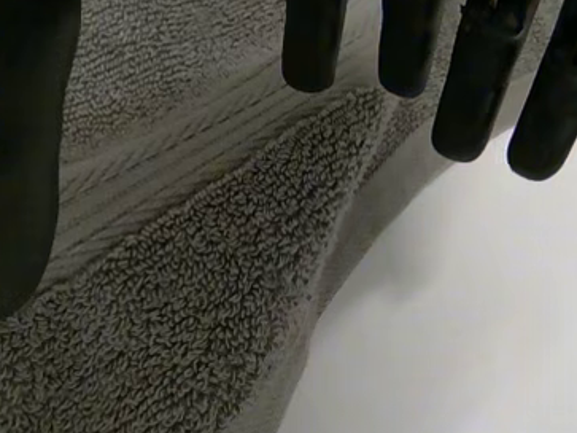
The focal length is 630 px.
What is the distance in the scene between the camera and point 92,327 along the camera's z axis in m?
0.159

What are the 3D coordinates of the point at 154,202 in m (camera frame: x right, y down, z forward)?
(-0.038, -0.004, 0.179)

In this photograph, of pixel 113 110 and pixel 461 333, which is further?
pixel 461 333

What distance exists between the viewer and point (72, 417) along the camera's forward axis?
14.9 centimetres

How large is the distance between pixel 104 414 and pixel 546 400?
0.524 ft

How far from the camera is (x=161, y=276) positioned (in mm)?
172

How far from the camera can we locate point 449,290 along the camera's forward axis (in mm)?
225

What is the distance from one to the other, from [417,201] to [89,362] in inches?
5.18

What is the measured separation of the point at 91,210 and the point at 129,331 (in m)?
0.034

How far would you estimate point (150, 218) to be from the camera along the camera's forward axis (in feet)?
0.579

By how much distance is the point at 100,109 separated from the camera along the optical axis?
18.1 cm

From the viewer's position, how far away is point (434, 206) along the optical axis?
23.8 centimetres

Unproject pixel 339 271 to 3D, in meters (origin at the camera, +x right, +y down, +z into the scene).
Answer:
(0.017, 0.018, 0.204)

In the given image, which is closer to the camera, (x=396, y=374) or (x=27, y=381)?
(x=27, y=381)

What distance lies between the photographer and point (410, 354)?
20.6cm

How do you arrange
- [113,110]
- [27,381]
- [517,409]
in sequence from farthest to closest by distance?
[517,409], [113,110], [27,381]

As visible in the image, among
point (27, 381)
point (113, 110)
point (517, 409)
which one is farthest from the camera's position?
point (517, 409)

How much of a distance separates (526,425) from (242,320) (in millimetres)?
114

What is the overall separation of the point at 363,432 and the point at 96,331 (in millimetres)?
84

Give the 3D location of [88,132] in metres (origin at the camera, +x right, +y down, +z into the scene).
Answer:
(-0.055, -0.023, 0.177)

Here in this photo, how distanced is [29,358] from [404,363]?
115 millimetres

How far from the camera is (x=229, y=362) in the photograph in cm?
17.2

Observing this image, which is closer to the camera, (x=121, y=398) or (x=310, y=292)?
(x=121, y=398)
